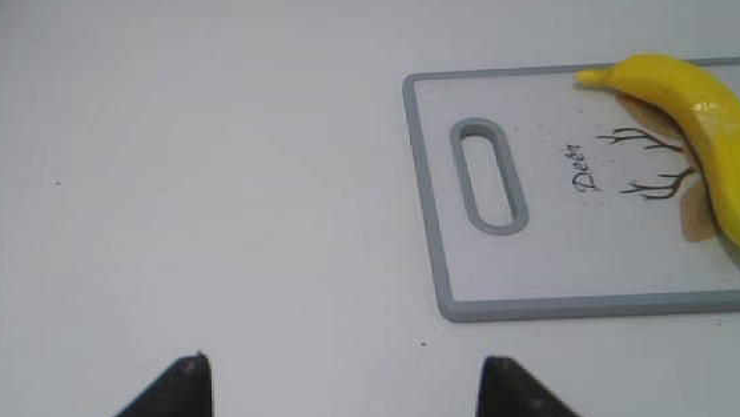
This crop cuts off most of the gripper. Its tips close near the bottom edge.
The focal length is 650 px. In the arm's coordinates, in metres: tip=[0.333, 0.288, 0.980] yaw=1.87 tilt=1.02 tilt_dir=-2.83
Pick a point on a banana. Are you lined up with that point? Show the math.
Banana: pixel (716, 124)
Going straight down, the gripper lands: below the image
Error right in the image: about 0.246 m
Error up in the image: about 0.275 m
Image right, in the arm's axes = (cos(yaw), sin(yaw)) = (cos(1.87), sin(1.87)) = (-0.295, 0.956)
Image up, in the arm's axes = (-sin(yaw), cos(yaw)) = (-0.956, -0.295)
Move = error right * image right + error up * image up = 0.246 * (-0.295, 0.956) + 0.275 * (-0.956, -0.295) = (-0.335, 0.154) m
New position = tip + move = (0.333, 0.288) + (-0.335, 0.154) = (-0.002, 0.442) m
Distance to move = sqrt((-0.335)^2 + 0.154^2) = 0.369 m
Lined up (within 0.02 m)? 0.369 >= 0.02, so no
